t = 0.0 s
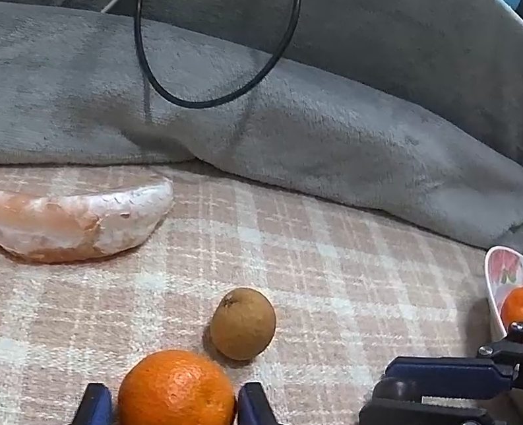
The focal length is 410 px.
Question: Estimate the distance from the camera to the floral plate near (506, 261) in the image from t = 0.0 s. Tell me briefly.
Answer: Close to 27.7 cm.

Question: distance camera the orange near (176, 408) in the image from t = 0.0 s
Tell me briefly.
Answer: Depth: 9.7 cm.

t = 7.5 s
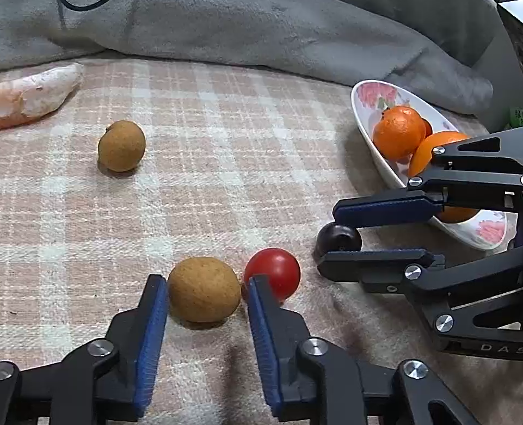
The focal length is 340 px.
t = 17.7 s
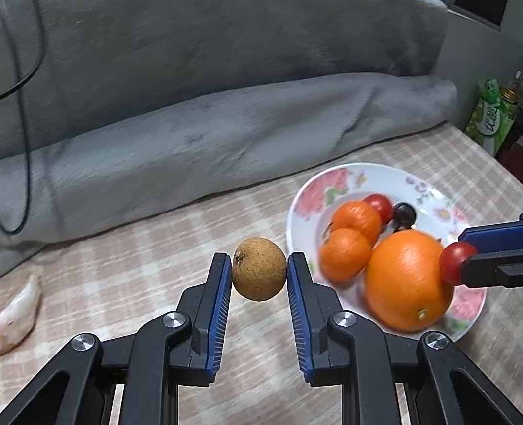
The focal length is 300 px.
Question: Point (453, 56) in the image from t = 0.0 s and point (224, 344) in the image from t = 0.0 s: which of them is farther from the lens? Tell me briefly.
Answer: Probably point (453, 56) in the image from t = 0.0 s.

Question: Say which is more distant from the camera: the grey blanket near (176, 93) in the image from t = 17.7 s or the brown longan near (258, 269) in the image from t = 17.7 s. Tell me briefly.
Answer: The grey blanket lies farther out.

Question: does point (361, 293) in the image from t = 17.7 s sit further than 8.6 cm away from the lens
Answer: yep

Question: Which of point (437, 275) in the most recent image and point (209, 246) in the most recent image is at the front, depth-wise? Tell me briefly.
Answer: It's point (437, 275) in the most recent image.

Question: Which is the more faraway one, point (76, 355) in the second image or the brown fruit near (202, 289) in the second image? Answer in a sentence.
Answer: The brown fruit near (202, 289) in the second image is more distant.

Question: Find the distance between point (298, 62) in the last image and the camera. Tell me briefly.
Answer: 28.4 cm from the camera.

